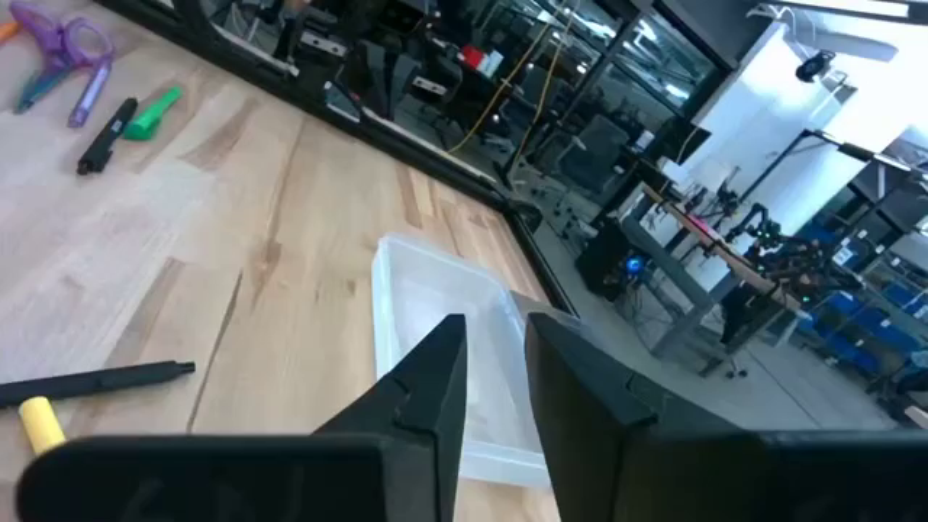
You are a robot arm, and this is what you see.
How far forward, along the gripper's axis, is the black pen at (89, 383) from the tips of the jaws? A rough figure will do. 8 centimetres along the approach axis.
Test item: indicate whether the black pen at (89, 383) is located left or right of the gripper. Left, judging by the image.
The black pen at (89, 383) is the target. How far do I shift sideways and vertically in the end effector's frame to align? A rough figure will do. Move 17 centimetres to the left and 7 centimetres down.
